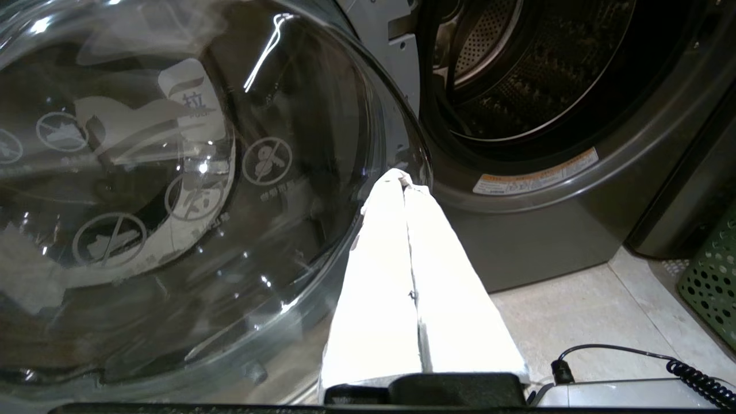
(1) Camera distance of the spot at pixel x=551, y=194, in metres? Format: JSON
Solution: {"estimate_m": 0.731}
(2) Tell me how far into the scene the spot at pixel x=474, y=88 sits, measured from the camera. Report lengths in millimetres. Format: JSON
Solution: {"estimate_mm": 1147}
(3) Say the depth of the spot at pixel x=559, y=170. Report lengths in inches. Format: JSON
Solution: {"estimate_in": 28.4}
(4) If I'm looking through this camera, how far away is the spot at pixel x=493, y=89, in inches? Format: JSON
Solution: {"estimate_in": 43.6}
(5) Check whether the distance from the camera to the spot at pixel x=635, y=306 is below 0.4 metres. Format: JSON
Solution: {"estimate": false}
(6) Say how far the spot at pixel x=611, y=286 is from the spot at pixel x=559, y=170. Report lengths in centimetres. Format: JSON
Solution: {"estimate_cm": 42.4}
